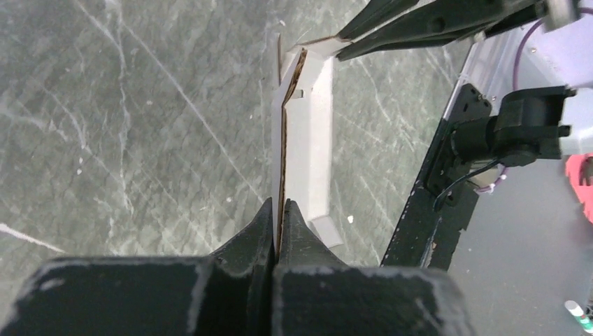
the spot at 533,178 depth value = 55.6 cm
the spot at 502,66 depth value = 54.2 cm
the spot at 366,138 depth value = 41.6 cm
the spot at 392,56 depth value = 44.4 cm
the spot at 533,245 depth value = 54.4 cm
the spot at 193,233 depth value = 32.0 cm
